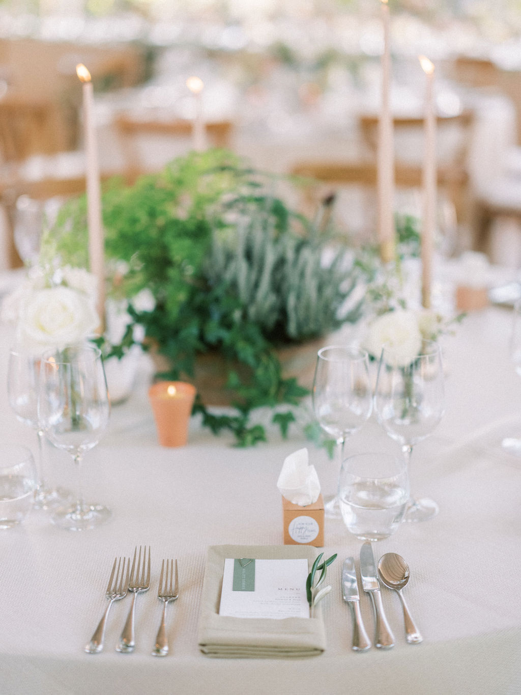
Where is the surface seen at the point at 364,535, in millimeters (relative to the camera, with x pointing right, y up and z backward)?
(134, -242, -943)

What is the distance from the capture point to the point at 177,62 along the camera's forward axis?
6.39m

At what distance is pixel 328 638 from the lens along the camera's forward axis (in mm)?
764

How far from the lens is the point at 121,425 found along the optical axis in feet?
4.25

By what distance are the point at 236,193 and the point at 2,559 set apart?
2.68 feet

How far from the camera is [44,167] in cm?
439

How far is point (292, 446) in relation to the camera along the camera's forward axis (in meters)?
1.22

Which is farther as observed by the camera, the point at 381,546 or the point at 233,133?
the point at 233,133

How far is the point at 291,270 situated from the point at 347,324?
10.9 inches

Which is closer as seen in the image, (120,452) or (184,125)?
(120,452)

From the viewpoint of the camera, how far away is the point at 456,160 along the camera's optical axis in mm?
4066

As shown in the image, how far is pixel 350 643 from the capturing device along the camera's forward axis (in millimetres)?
755

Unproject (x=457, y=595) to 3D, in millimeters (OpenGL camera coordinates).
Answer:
(227, -285, -842)

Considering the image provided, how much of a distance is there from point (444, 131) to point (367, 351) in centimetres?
323

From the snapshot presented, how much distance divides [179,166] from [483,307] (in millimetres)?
866

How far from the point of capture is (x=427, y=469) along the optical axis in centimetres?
115

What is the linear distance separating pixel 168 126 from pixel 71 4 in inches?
151

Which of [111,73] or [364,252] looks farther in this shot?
[111,73]

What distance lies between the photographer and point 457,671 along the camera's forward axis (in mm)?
767

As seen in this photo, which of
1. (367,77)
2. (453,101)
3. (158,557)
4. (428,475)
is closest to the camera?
(158,557)

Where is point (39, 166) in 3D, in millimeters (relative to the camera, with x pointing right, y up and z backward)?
(-1316, 1081, -4371)

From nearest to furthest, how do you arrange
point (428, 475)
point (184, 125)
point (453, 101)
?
point (428, 475), point (184, 125), point (453, 101)

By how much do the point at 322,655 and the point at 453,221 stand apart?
1.47 m
